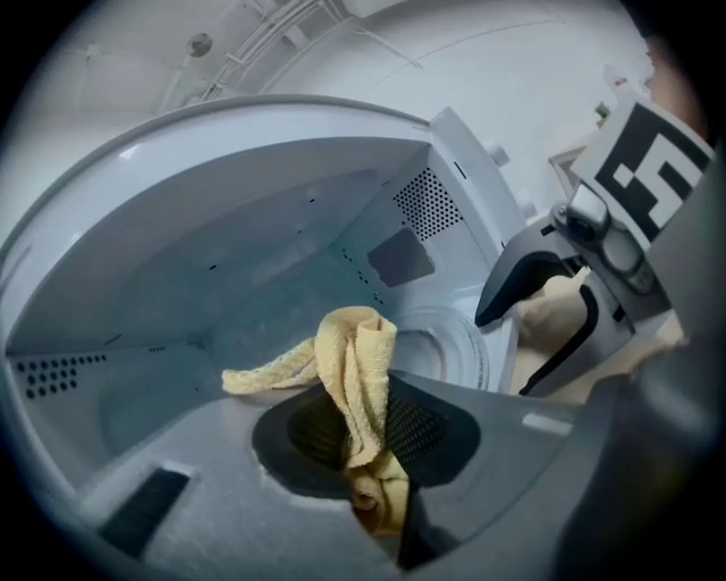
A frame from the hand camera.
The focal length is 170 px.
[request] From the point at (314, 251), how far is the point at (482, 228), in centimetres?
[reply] About 26 centimetres.
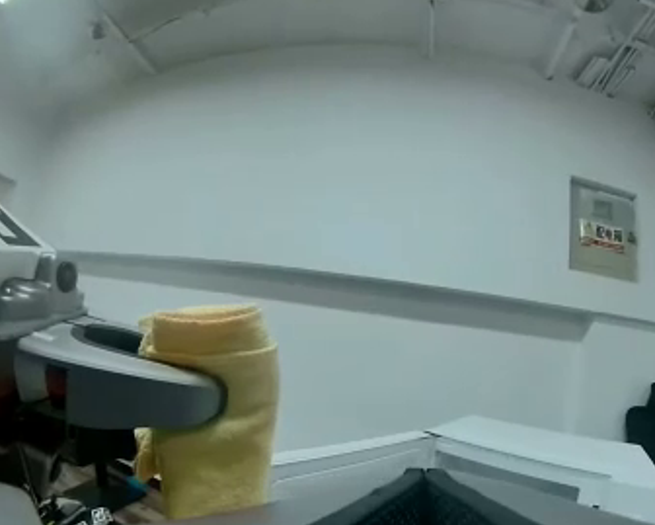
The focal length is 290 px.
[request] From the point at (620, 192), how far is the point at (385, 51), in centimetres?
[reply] About 169 centimetres.
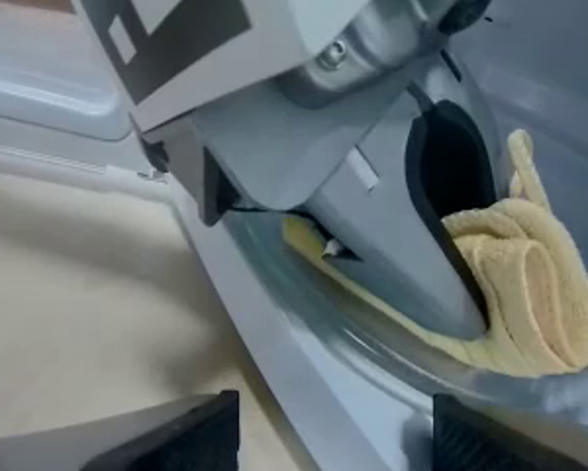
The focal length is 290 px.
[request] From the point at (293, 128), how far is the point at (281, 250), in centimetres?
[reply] About 7 centimetres.
